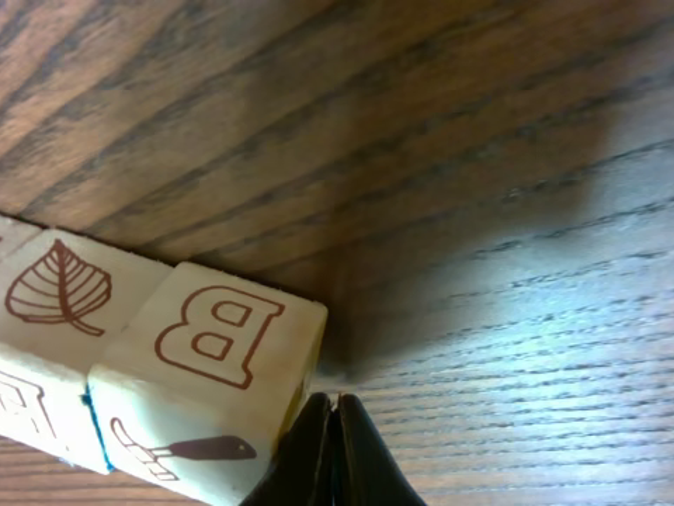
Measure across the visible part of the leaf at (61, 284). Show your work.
Physical span: about 1.8 cm
Edges: (18, 276), (111, 294)
Span in the image = sqrt((111 - 18)^2 + (294 - 276)^2) = 95 px
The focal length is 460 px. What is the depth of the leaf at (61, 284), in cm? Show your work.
Distance from the camera = focal length * physical span / span in the image = 460 * 1.8 / 95 = 8.7 cm
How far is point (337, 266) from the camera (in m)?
0.085
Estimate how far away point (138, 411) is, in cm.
7.2
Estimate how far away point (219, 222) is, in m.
0.086
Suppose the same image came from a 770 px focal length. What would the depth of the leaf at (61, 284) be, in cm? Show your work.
Distance from the camera = focal length * physical span / span in the image = 770 * 1.8 / 95 = 14.6 cm
